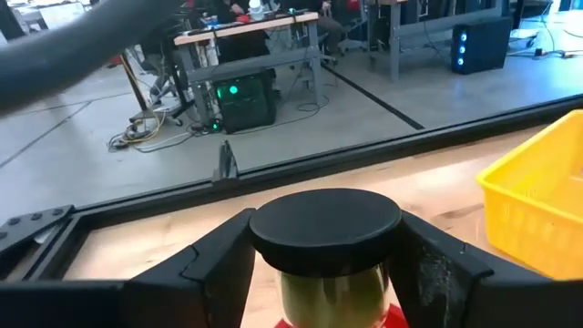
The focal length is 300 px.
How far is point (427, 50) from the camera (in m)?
3.758
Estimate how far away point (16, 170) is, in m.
2.834
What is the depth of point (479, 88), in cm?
273.4
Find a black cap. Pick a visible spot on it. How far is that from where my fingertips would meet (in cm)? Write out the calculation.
Where the fingertips would meet: at (320, 218), depth ~ 11.0 cm
Black cap: at (322, 229), depth ~ 8.5 cm
Ahead = object depth - fingertip depth = 8.5 - 11.0 = -2.5 cm
Right of the fingertips ~ -0.2 cm
Down from the fingertips ~ -0.1 cm
Straight-line distance = sqrt(ahead**2 + right**2 + down**2) = sqrt((-2.5)**2 + (-0.2)**2 + (-0.1)**2) = 2.5 cm
